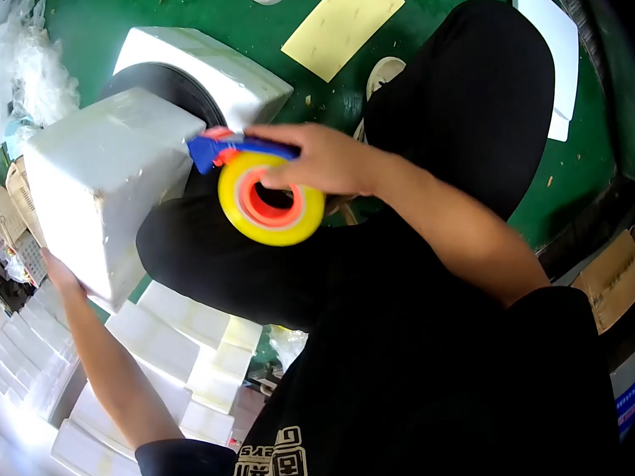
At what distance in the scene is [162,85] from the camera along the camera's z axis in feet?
1.085

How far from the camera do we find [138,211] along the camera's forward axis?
288mm

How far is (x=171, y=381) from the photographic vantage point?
0.627 metres

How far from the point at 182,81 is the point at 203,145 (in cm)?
21.3

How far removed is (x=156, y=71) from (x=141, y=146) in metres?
0.213

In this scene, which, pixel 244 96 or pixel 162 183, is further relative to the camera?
pixel 244 96

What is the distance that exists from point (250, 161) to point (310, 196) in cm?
7.7

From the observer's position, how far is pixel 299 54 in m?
0.518

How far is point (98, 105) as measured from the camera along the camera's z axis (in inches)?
9.92

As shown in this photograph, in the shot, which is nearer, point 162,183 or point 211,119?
point 162,183

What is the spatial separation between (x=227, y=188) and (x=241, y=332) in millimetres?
1088

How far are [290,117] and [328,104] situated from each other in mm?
106

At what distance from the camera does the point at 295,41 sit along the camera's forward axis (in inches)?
19.55

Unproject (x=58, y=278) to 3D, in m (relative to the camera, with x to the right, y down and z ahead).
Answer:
(-0.445, 0.073, 0.273)

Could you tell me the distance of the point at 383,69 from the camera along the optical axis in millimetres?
490

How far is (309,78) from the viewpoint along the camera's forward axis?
1.820 ft

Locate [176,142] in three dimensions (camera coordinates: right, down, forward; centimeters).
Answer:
(-18.8, -13.2, 29.6)

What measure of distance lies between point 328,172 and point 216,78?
290mm

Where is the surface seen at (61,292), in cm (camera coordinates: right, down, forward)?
(-43.4, 9.7, 27.1)

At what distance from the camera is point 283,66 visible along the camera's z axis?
540mm
